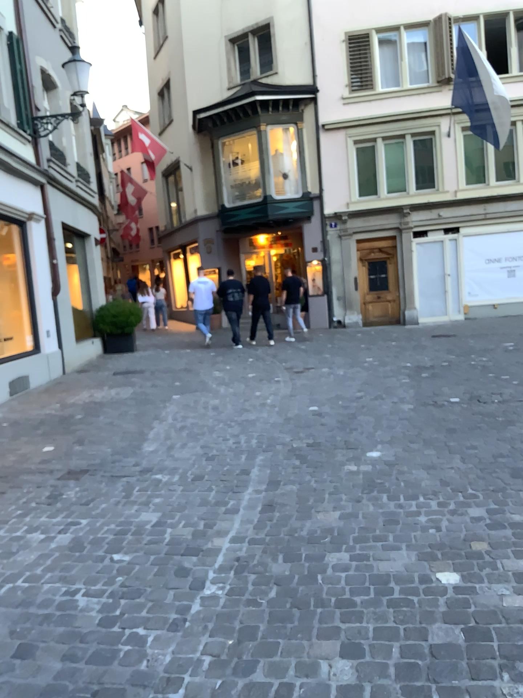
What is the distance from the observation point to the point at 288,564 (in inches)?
104

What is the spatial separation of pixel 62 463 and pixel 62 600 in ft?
6.73

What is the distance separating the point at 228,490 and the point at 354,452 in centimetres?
102

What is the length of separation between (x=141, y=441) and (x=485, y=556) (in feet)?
10.3

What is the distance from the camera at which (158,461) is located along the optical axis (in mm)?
4406

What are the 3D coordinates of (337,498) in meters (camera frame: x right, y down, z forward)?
(0.44, 0.90, 3.36)

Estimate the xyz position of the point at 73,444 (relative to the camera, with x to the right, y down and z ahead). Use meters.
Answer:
(-1.59, 0.88, 4.98)

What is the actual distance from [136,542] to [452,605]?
1.59 metres

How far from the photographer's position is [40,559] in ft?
9.54

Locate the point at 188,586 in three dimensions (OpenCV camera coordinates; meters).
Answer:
(-0.31, 1.06, 2.55)

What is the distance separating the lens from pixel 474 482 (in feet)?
11.0

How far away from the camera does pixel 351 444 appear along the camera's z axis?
4.41 metres

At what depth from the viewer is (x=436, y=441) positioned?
4199mm

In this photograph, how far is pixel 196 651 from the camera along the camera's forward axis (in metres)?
2.09

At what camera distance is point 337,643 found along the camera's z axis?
2039mm

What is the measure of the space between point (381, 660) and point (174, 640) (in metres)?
0.76

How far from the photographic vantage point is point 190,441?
491 centimetres
